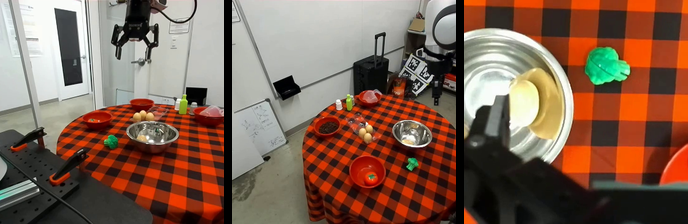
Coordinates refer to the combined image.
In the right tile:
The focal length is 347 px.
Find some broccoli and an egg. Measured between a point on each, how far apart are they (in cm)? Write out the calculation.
Broccoli: at (606, 65), depth ≈ 47.3 cm
Egg: at (524, 104), depth ≈ 46.8 cm
Gap in the image plane ≈ 12.3 cm
Depth gap = 47.3 - 46.8 = 0.5 cm
Distance = sqrt(gap in the image plane^2 + depth gap^2) = sqrt(12.3^2 + 0.5^2) = 12.3 cm
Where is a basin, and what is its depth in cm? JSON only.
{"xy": [490, 33], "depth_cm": 43.0}
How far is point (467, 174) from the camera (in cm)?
11.1
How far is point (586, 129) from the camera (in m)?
0.523
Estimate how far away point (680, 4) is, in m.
0.512
